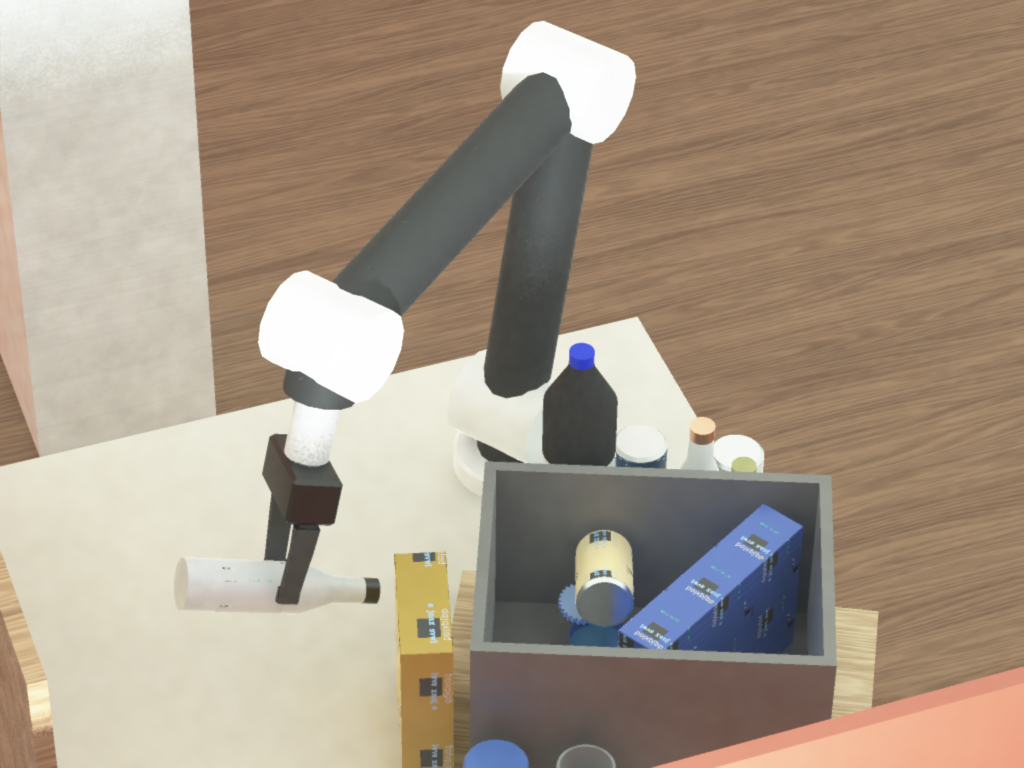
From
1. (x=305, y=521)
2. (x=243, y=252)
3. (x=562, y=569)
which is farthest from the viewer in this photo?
(x=243, y=252)

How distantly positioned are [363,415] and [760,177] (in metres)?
1.504

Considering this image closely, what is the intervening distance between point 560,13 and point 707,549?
2158 mm

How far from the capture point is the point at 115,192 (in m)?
4.894

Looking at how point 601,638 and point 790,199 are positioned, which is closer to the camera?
point 601,638

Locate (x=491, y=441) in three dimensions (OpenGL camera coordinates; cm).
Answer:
(-2.5, -7.0, -421.2)

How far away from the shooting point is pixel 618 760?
3.872m

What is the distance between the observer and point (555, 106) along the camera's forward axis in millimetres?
3946

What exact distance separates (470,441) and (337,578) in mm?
418

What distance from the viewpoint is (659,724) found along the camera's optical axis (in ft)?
12.561

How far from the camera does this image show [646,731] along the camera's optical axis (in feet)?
12.590

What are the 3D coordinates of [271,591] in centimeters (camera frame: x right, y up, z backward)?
(-27.0, -23.3, -387.1)

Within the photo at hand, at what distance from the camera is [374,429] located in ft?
14.264

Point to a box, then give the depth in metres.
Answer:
[424,660], 3.777 metres

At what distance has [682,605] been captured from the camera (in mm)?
3849

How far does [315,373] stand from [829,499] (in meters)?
0.627

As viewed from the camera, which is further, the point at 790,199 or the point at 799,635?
the point at 790,199

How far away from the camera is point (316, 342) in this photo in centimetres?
372.5
